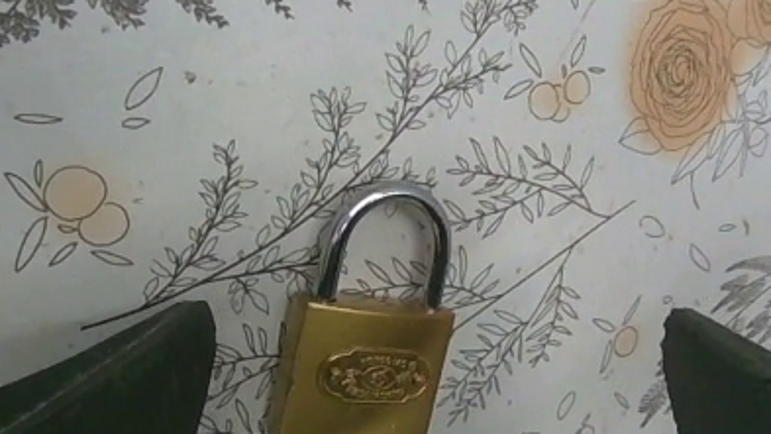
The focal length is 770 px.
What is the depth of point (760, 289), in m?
0.249
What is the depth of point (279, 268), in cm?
15.9
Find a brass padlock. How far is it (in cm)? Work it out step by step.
Location: (359, 356)
Endpoints: (289, 304), (451, 331)
Apparent span = √((451 − 289)² + (331 − 304)²) = 164 px
Physical span ≈ 3.7 cm
Depth = focal length × physical span / apparent span = 770 × 3.7 / 164 = 17.4 cm
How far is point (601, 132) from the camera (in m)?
0.197
